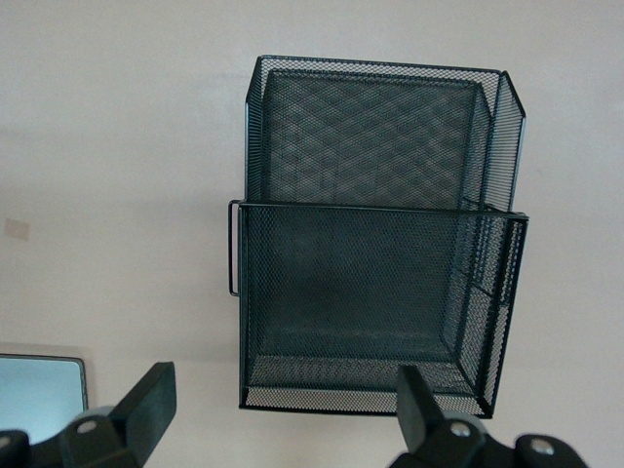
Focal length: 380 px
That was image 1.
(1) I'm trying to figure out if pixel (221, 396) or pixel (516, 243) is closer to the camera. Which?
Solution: That's pixel (516, 243).
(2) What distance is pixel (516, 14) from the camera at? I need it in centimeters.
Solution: Pixel (516, 14) sits about 42.0 centimeters away.
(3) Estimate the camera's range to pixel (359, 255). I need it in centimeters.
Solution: I'd estimate 47.6 centimeters.
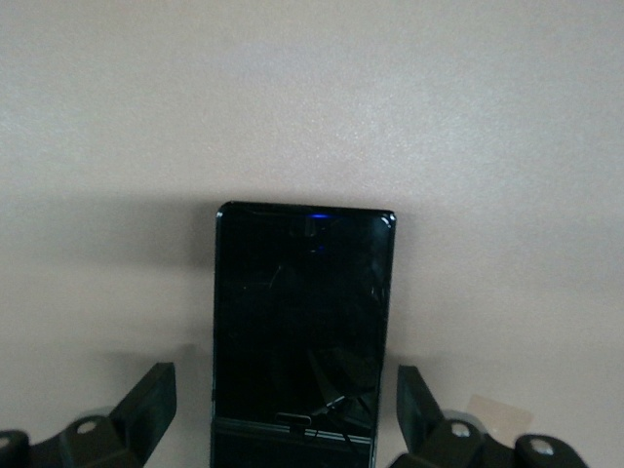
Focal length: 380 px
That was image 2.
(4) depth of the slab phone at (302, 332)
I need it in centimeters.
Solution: 14.7 centimeters.
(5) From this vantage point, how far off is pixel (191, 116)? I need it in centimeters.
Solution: Approximately 15.4 centimeters.
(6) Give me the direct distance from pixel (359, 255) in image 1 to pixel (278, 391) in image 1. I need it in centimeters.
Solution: 18.9 centimeters
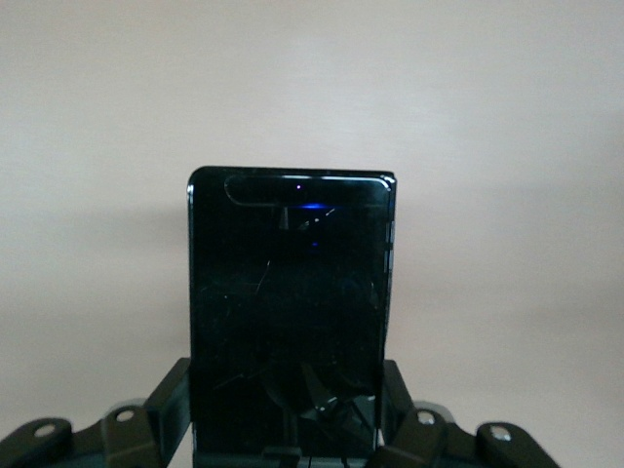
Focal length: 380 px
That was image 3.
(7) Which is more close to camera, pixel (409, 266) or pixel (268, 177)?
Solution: Pixel (268, 177) is nearer the lens.
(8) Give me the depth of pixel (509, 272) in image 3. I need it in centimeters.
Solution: 29.1 centimeters or so.
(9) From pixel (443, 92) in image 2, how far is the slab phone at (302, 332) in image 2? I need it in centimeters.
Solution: About 11.0 centimeters, straight-line.
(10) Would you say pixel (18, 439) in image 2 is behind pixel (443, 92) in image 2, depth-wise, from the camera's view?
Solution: No.
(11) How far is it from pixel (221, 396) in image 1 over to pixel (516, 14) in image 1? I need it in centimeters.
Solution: Roughly 60.2 centimeters.
